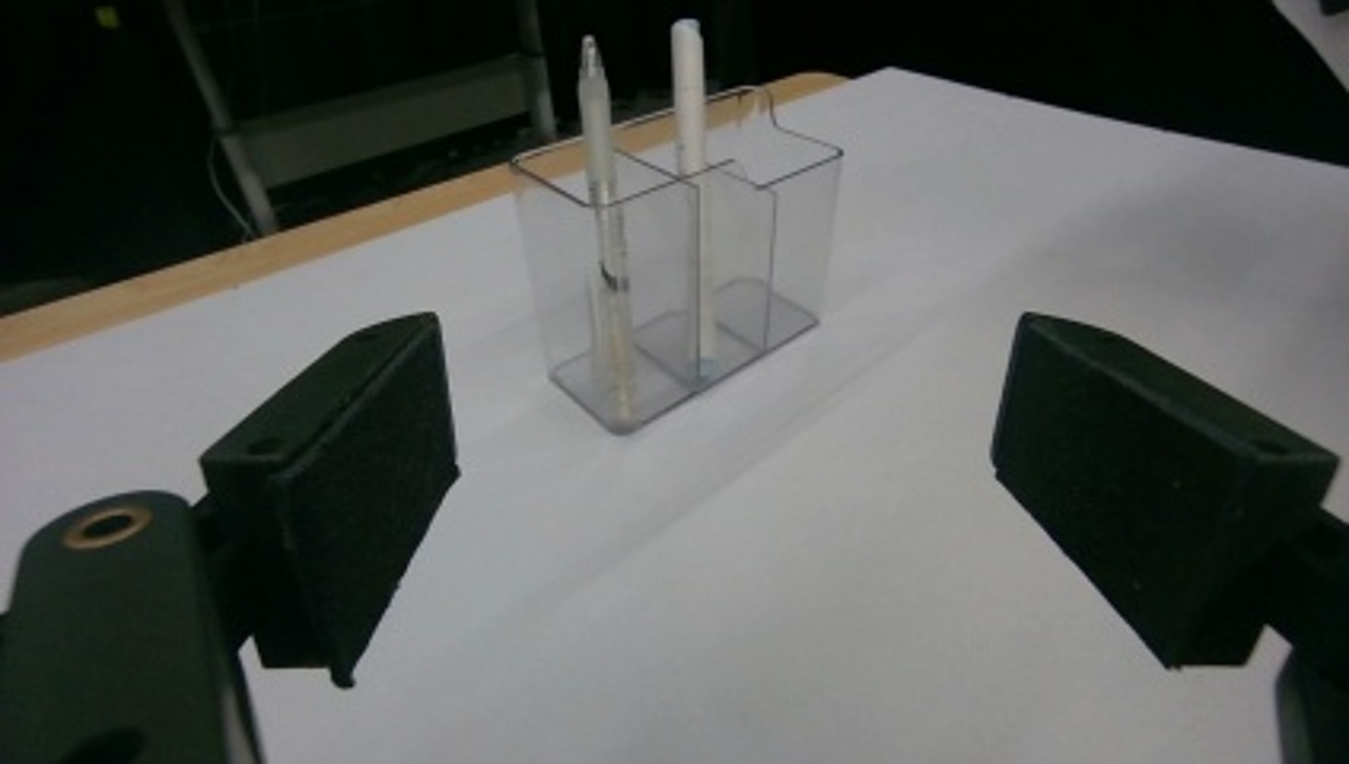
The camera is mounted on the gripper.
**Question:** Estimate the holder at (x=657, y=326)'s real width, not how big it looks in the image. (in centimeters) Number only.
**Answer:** 13.5

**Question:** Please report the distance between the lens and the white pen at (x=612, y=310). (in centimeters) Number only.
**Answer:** 25.1

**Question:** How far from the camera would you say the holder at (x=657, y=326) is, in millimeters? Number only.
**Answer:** 265

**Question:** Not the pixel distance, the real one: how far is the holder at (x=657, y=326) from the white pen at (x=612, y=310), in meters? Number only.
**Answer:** 0.022

